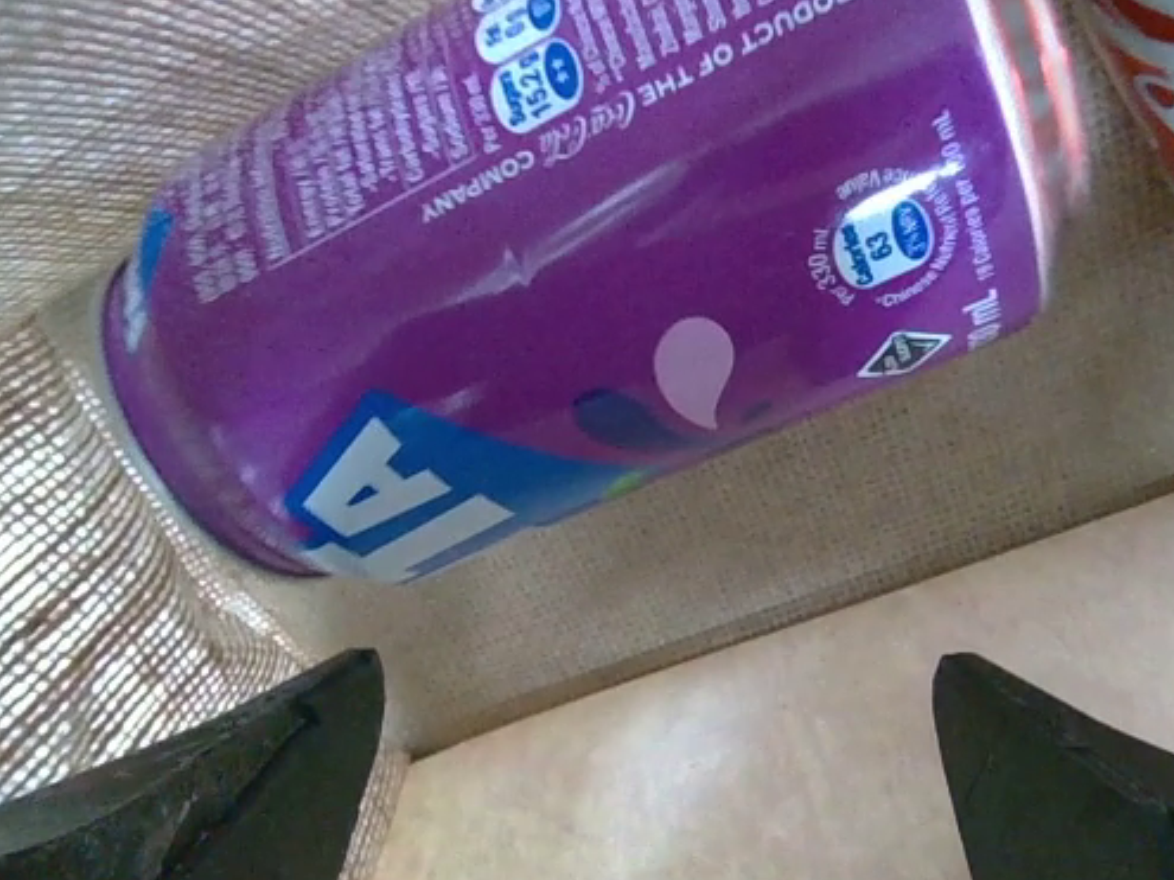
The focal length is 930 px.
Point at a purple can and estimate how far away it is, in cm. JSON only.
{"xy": [639, 207], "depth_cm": 9.2}
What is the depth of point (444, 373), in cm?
10.1
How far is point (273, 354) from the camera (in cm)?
10.2
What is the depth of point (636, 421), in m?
0.106
